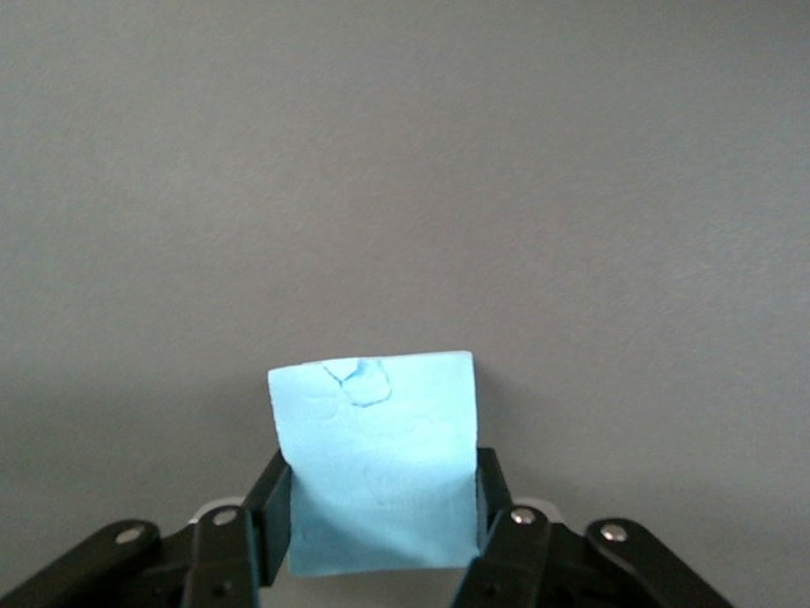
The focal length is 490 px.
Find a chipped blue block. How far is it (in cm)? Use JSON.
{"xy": [377, 431], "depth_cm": 14.4}
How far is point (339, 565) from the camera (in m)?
0.149
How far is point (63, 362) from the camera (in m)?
0.203
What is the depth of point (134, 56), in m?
0.211
